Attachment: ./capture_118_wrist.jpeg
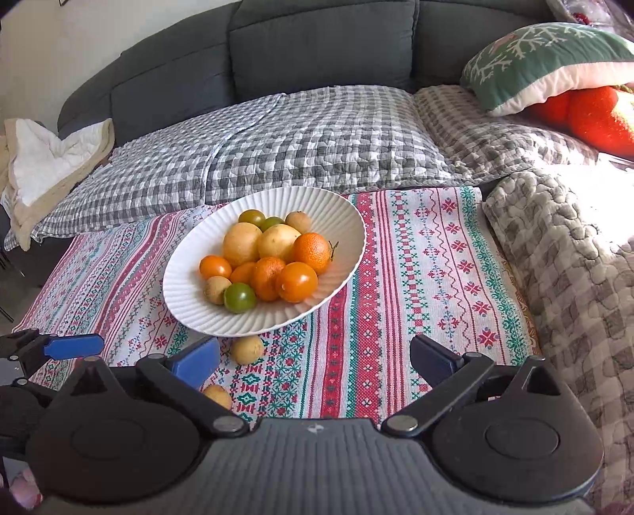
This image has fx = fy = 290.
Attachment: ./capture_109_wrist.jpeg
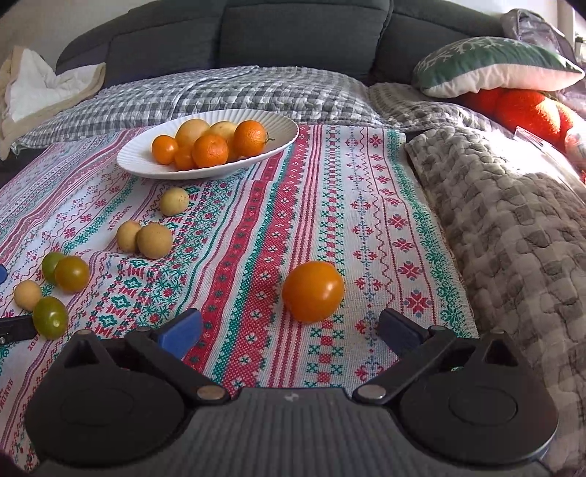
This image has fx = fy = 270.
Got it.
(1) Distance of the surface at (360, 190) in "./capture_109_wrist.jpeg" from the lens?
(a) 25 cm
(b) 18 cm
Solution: a
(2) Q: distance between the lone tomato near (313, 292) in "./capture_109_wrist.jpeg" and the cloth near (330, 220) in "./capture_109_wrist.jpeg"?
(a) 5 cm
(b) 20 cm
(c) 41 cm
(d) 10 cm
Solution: d
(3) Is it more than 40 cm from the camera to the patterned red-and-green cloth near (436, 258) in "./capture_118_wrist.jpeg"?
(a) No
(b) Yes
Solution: a
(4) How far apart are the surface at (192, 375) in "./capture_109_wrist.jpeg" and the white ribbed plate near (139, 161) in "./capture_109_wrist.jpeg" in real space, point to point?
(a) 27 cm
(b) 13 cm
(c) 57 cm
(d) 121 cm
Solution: a
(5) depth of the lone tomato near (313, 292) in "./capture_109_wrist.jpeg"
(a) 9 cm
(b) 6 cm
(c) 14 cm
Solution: c
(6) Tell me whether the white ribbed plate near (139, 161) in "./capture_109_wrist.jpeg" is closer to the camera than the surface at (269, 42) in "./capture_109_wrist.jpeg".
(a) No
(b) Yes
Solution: b
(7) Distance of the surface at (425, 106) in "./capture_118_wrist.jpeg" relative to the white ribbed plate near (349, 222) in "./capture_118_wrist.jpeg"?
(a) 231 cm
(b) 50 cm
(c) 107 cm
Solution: b
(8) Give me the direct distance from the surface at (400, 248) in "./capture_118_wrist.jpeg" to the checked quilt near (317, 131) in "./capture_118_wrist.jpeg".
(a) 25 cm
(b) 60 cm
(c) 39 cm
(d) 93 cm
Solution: a
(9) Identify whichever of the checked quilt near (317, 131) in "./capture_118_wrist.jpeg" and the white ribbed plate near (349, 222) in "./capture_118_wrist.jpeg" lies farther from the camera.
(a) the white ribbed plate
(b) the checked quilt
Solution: b
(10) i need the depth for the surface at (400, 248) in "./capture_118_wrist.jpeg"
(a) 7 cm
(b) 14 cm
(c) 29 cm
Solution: c
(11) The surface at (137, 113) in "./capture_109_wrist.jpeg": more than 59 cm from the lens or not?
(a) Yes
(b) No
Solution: b
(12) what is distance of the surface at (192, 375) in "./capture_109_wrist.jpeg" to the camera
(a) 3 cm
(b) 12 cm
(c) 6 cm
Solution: c
